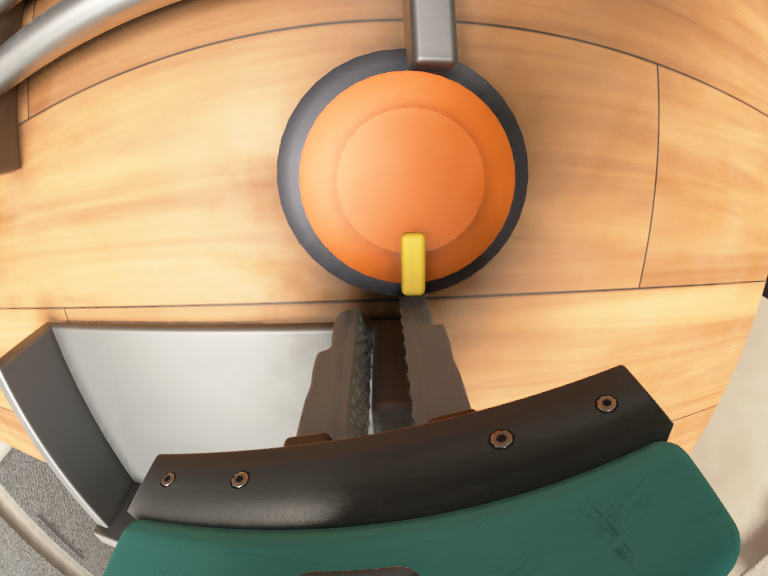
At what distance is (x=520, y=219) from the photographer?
0.155 m

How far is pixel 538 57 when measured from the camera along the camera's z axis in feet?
0.410

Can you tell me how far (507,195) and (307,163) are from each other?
70 mm

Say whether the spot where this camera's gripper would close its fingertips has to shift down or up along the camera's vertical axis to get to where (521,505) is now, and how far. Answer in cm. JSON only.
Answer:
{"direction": "down", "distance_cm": 1.7}

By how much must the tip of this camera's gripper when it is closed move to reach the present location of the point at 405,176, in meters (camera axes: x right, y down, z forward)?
(0.006, -0.050, -0.044)

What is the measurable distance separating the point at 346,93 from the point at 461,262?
71 millimetres

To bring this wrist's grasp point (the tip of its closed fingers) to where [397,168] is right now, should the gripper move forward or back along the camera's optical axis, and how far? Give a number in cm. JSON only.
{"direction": "back", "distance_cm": 4.5}

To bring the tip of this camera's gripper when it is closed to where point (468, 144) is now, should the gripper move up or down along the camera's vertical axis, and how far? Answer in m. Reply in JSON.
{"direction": "up", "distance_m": 0.060}

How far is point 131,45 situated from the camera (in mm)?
115

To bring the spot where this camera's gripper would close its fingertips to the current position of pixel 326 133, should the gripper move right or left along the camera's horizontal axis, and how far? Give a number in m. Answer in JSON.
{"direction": "left", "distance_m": 0.019}

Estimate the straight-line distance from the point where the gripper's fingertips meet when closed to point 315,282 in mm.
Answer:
40

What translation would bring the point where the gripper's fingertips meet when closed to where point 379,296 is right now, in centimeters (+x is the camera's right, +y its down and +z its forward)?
(-0.3, -1.1, 1.7)

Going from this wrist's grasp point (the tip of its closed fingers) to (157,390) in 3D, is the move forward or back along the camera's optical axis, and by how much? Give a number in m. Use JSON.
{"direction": "forward", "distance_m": 0.032}

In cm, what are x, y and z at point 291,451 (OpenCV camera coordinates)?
(-1.9, 3.3, 6.4)

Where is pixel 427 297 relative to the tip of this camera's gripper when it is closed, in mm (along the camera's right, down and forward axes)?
(21, -10, 18)

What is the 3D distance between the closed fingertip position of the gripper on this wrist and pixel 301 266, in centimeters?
4.8

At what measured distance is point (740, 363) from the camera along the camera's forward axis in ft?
3.263

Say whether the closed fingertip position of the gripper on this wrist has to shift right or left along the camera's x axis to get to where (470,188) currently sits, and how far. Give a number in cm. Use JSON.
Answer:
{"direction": "right", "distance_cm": 2.8}

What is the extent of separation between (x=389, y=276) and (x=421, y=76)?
0.071m

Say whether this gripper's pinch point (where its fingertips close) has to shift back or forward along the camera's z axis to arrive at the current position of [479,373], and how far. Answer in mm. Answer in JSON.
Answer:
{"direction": "forward", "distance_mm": 36}
